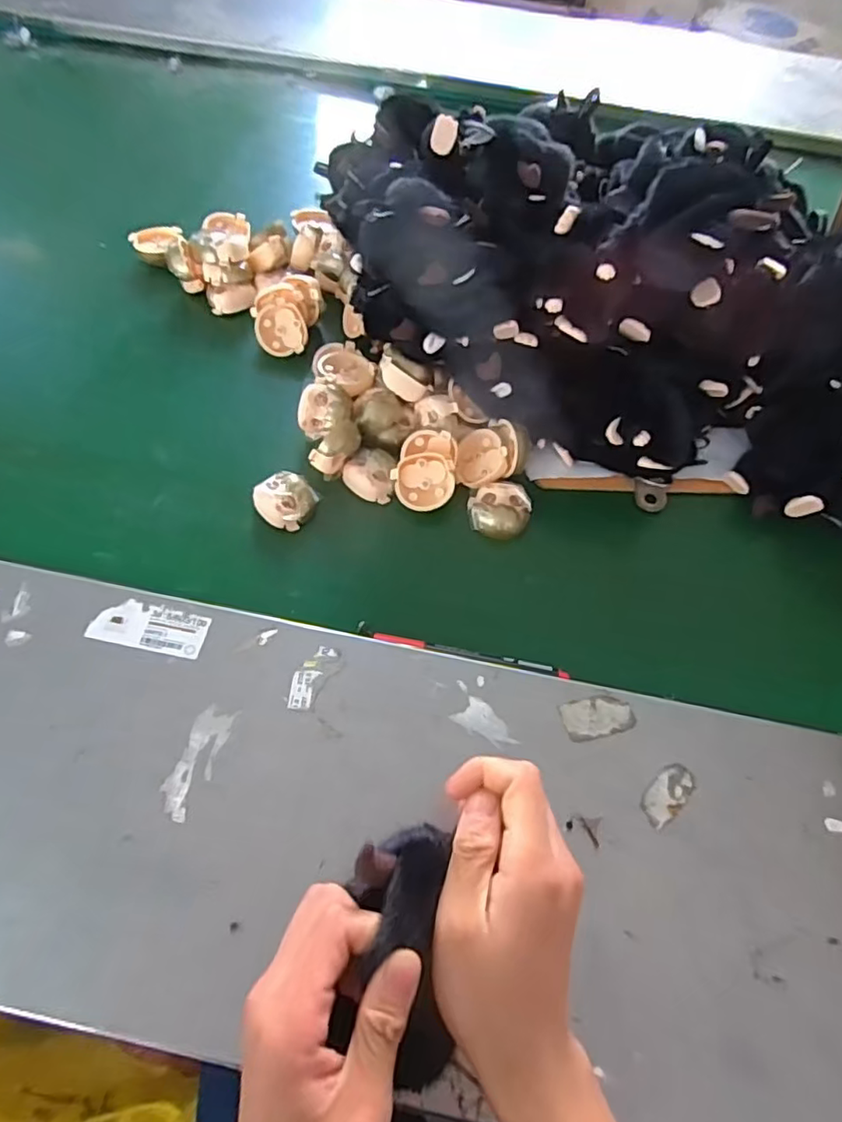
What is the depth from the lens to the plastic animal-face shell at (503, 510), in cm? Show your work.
Opposite edges: (466, 510), (532, 510)
Real size parallel to the image plane ≈ 5.5 cm
Apparent size = 532 - 466 = 66 px
Focal length ≈ 590 px
Depth = focal length · real size / apparent size = 590 · 5.5 / 66 = 49.2 cm
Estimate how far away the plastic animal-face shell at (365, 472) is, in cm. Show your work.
Opposite edges: (368, 448), (368, 503)
Real size parallel to the image plane ≈ 4.7 cm
Apparent size = 503 - 448 = 55 px
Depth = focal length · real size / apparent size = 590 · 4.7 / 55 = 50.4 cm
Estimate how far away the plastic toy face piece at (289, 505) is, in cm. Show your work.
Opposite edges: (266, 478), (304, 525)
Real size parallel to the image plane ≈ 5.0 cm
Apparent size = √((304 - 266)² + (525 - 478)²) = 60 px
Depth = focal length · real size / apparent size = 590 · 5.0 / 60 = 49.2 cm
